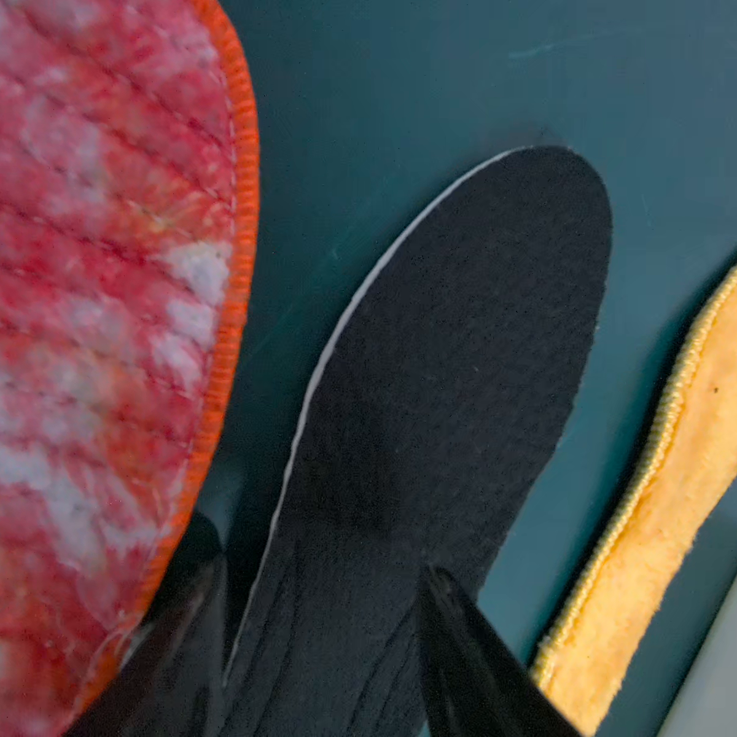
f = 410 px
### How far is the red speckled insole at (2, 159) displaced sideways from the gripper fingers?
Left: 0.048m.

